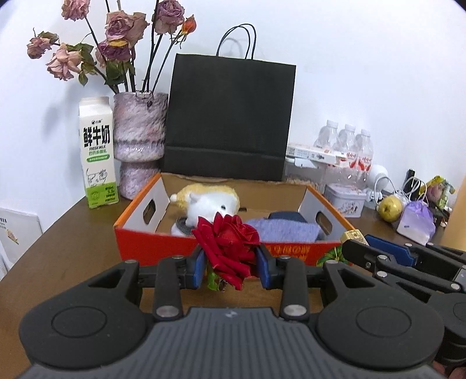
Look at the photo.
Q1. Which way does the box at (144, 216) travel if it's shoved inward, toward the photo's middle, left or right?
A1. right

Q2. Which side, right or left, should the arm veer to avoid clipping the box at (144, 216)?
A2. right

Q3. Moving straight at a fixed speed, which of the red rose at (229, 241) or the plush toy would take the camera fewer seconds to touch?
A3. the red rose

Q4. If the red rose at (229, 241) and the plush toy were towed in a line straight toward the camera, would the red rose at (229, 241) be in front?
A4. yes

